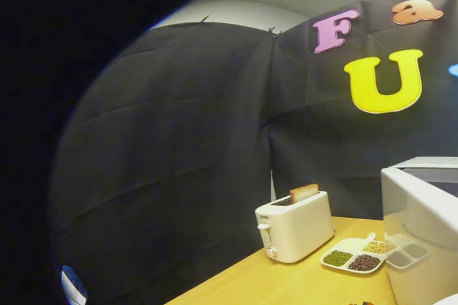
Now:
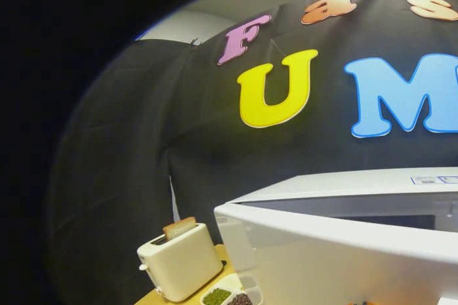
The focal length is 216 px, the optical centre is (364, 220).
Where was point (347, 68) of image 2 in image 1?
[451, 70]
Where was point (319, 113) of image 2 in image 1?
[425, 106]
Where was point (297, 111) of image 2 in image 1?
[411, 103]
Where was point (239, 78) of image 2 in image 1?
[345, 68]
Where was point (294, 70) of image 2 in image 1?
[403, 66]
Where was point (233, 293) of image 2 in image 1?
[355, 254]
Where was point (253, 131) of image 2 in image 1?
[364, 116]
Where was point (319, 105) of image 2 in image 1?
[431, 99]
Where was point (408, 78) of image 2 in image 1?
out of view
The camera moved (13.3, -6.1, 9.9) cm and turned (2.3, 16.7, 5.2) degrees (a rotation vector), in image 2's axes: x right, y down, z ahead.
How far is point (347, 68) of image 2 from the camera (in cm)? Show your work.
Same point in image 1: (451, 70)
Lens distortion: too large to triangulate
Depth by eye ≈ 48.4 cm
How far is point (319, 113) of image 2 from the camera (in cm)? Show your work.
Same point in image 1: (425, 106)
Lens distortion: too large to triangulate
Depth by eye ≈ 54.8 cm
